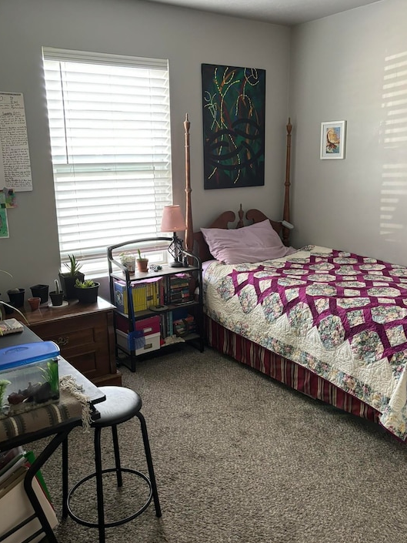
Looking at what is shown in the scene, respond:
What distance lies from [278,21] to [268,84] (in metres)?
0.51

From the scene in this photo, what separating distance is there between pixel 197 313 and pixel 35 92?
199 centimetres

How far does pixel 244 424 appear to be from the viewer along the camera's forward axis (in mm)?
2798

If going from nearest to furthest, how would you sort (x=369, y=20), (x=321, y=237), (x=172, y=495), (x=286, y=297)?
(x=172, y=495)
(x=286, y=297)
(x=369, y=20)
(x=321, y=237)

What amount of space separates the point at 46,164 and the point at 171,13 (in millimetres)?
1529

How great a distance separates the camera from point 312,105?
4.29 metres

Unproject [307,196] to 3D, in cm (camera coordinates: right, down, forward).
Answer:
(96, -69, 447)

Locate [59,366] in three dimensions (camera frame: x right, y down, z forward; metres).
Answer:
(-0.56, 0.37, 1.87)

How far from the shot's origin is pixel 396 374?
2429 mm

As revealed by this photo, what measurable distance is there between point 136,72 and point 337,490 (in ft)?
10.2

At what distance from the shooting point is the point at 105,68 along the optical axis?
11.5ft

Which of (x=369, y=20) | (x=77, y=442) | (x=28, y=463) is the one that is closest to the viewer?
(x=28, y=463)

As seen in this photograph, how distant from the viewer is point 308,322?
2.94 metres

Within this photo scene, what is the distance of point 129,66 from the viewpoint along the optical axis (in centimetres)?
357

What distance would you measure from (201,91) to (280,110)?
2.92ft

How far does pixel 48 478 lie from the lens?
91.8 inches

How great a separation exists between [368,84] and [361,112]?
21cm

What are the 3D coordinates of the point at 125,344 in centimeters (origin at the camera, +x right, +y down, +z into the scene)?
(-58, 55, 358)

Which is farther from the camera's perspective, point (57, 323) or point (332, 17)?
point (332, 17)

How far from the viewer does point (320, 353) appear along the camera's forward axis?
2.86 m

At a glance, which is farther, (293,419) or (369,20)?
(369,20)

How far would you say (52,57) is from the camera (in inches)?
128
